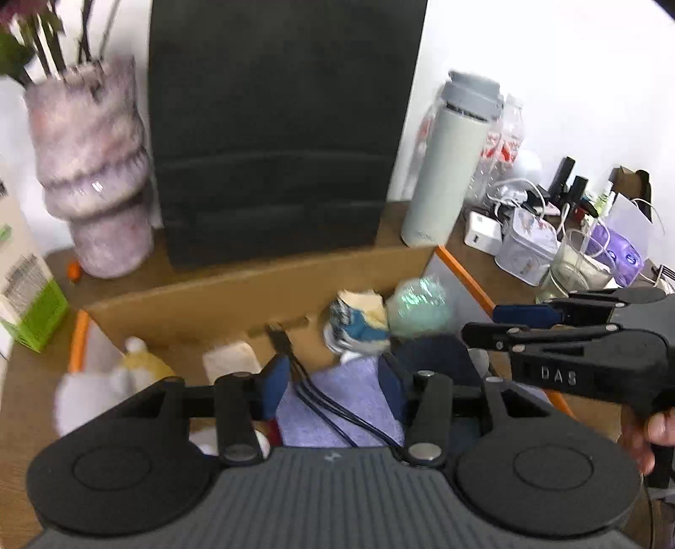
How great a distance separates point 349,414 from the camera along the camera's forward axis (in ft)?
0.64

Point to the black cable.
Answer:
(312, 393)

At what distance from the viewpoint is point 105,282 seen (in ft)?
0.96

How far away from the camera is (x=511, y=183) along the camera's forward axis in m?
0.49

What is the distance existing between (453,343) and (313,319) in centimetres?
12.7

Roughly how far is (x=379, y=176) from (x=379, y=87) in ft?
0.33

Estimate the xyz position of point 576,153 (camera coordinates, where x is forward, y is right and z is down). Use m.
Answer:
(0.566, 0.604, -0.320)

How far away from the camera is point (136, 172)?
252 millimetres

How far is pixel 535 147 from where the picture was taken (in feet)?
1.69

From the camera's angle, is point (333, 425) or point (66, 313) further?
point (66, 313)

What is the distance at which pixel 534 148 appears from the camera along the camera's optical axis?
0.52 meters

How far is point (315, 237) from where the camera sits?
362mm

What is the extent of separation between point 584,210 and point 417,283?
2.185 feet

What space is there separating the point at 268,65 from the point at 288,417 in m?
0.27

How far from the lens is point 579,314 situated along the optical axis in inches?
6.47

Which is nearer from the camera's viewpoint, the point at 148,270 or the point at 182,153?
the point at 182,153

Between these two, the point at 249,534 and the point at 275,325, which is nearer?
the point at 249,534

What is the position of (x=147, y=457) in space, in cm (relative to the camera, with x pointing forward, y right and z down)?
(5.0, -3.9, 3.7)
